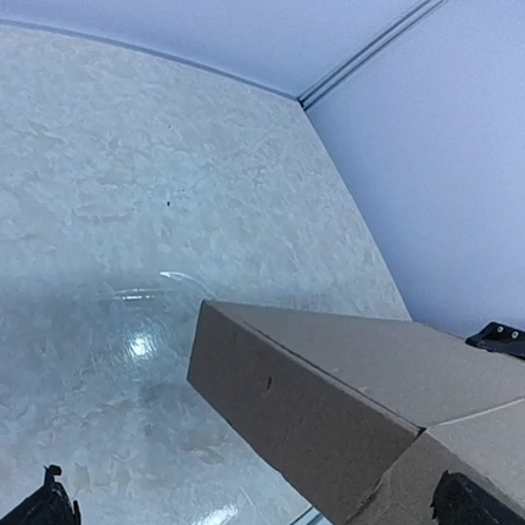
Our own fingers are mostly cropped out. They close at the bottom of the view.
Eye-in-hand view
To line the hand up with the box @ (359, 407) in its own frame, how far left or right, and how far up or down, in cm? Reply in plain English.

The gripper should go 4.5 cm to the right and 2.9 cm down.

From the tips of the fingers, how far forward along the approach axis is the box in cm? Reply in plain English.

Close to 6.8 cm.

